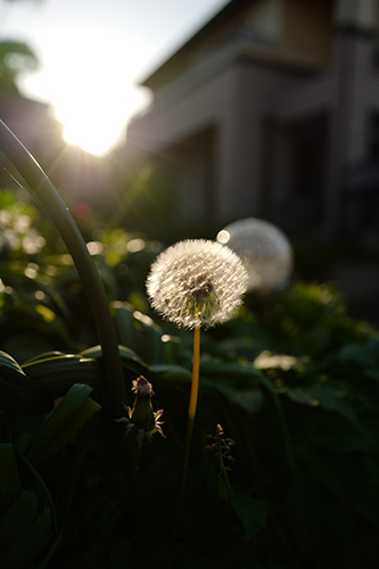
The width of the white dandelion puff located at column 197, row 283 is 5 cm.
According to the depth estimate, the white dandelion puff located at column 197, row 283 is 22 cm from the camera.
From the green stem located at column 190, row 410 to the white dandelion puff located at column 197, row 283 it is 6 cm.
